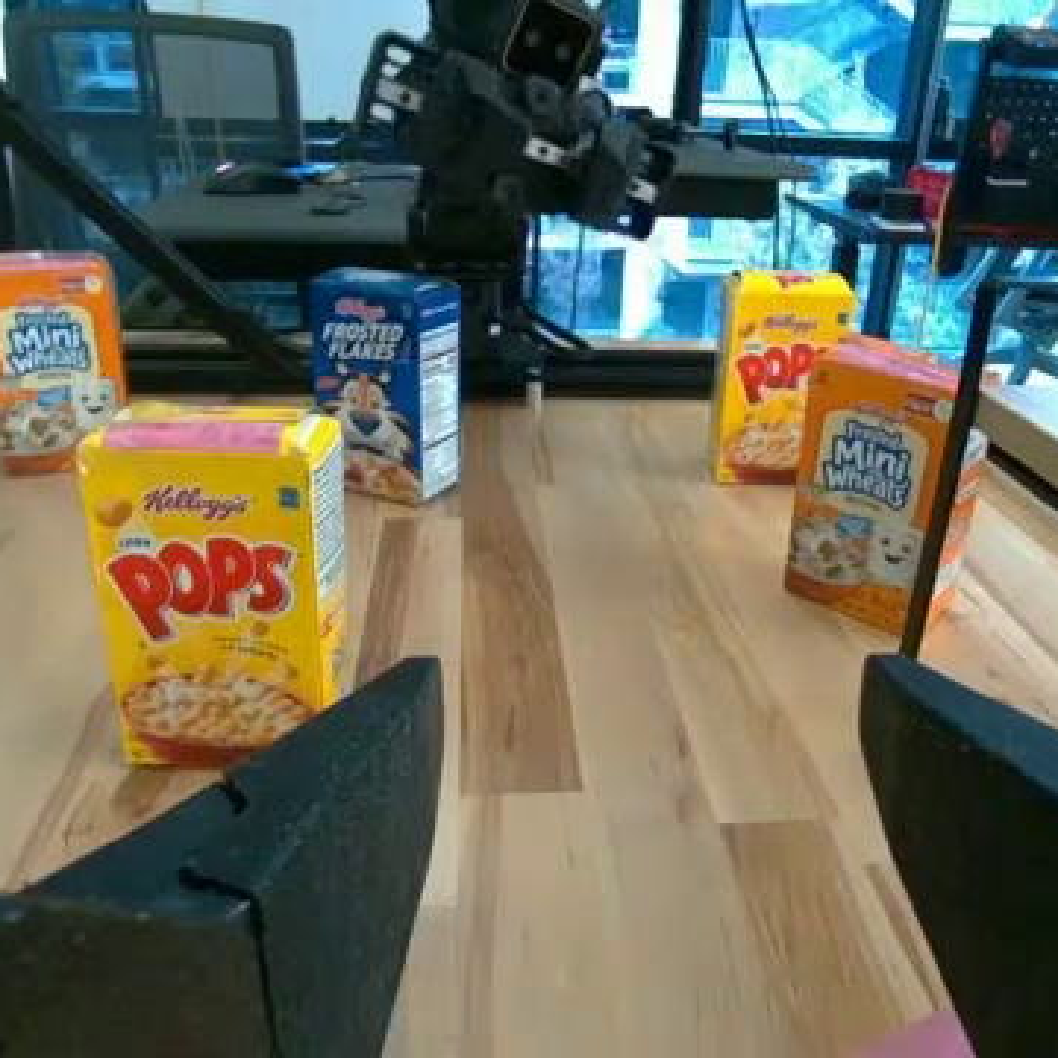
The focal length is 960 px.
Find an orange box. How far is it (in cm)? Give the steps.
Position in the image: (42, 295)
Opposite edges: (33, 253), (64, 468)
Size in the image = √((64 − 33)² + (468 − 253)²) = 217 px
Real size ≈ 12.6 cm
Depth = focal length × real size / size in the image = 960 × 12.6 / 217 = 55.7 cm
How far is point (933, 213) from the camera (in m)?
2.403
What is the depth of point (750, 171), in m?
1.110
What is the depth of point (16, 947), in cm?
3.9
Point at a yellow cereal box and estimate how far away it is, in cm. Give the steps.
Position in the image: (786, 307)
Opposite edges: (770, 479), (791, 275)
Size in the image = √((791 − 770)² + (479 − 275)²) = 205 px
Real size ≈ 12.7 cm
Depth = focal length × real size / size in the image = 960 × 12.7 / 205 = 59.5 cm
